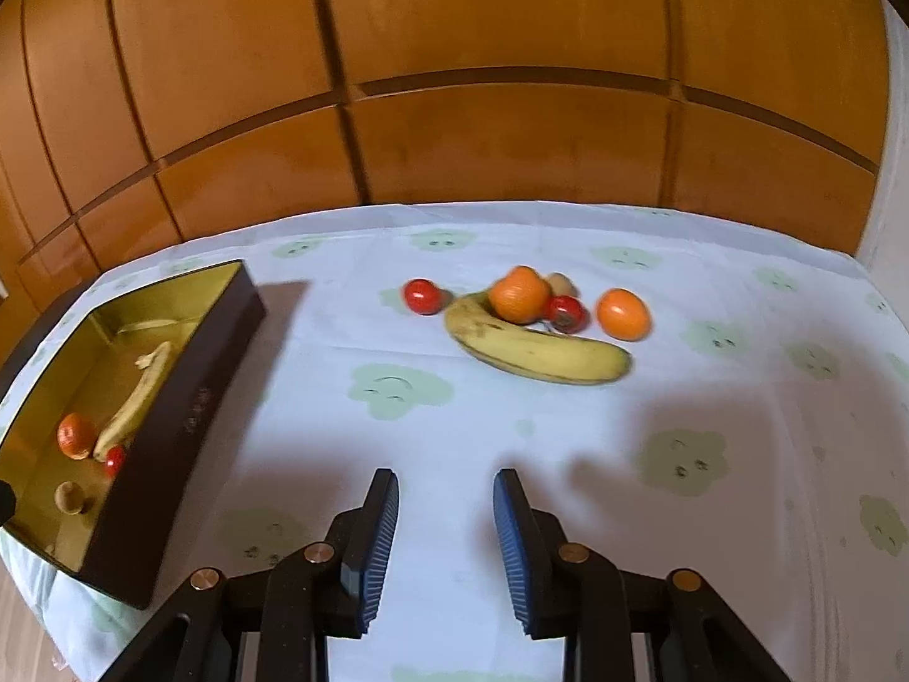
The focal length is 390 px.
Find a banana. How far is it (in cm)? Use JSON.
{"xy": [545, 356], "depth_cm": 21.8}
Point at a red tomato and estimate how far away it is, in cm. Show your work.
Position in the image: (423, 297)
Edge pixels: (404, 296), (442, 296)
Span in the image = 442 − 404 = 38 px
Physical span ≈ 2.9 cm
Depth = focal length × physical span ÷ span in the image = 390 × 2.9 ÷ 38 = 29.8 cm
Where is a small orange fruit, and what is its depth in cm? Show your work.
Position in the image: (521, 294)
Edge pixels: (504, 277), (538, 319)
Span in the image = √((538 − 504)² + (319 − 277)²) = 54 px
Physical span ≈ 3.7 cm
Depth = focal length × physical span ÷ span in the image = 390 × 3.7 ÷ 54 = 26.7 cm
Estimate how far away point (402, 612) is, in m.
0.15
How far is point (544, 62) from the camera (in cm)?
30.0
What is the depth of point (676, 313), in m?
0.27
